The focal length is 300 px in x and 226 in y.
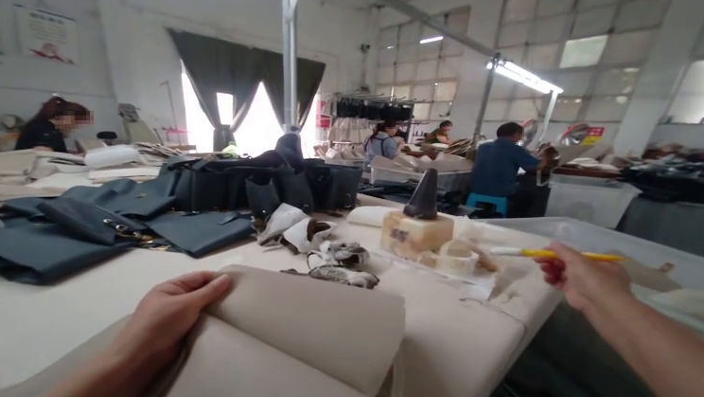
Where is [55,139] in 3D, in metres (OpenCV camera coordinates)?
(-2.094, -0.560, 1.969)

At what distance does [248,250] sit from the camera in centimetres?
62.9

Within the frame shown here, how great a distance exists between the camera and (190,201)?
0.868m

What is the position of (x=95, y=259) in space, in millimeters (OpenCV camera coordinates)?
(-470, 148, 521)

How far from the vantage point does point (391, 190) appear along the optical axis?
1480mm

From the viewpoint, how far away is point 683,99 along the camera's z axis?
27.387 feet

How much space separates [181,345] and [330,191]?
776 millimetres

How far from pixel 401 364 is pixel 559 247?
0.267 m

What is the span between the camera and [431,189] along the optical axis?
630mm

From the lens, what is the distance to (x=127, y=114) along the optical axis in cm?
416.6

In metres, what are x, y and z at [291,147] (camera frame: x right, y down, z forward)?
(-0.191, -0.214, 0.927)

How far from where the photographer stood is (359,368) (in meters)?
0.237

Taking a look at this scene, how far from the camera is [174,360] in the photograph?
23.3cm

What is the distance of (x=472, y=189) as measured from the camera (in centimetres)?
316.5
